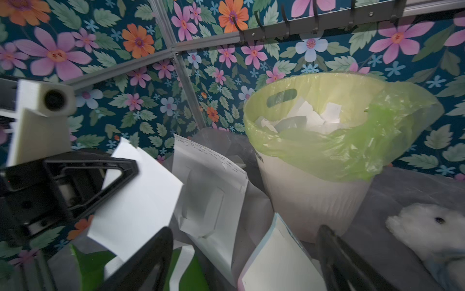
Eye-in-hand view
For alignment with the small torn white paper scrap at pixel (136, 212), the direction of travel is left.
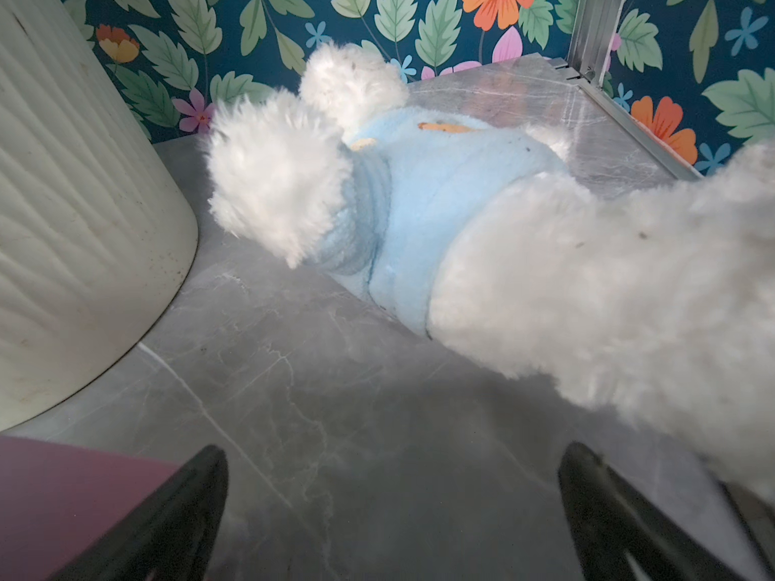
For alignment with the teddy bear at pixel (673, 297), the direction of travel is right.
